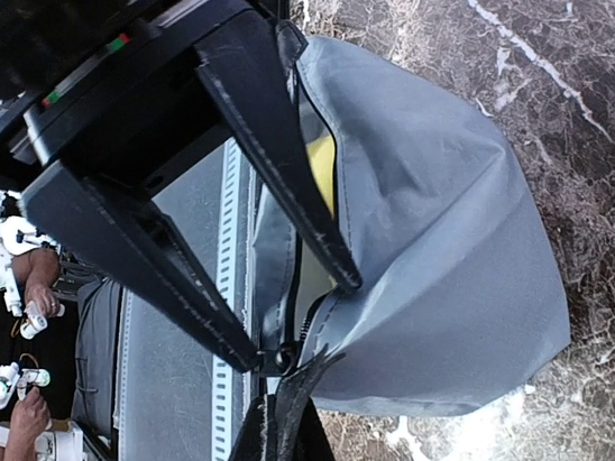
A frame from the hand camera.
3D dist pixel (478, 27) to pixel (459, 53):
2.3 centimetres.
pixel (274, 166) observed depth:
9.4 centimetres.
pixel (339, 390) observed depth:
9.3 centimetres.
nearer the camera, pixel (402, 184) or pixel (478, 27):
Pixel (402, 184).
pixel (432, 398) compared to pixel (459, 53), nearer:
Pixel (432, 398).
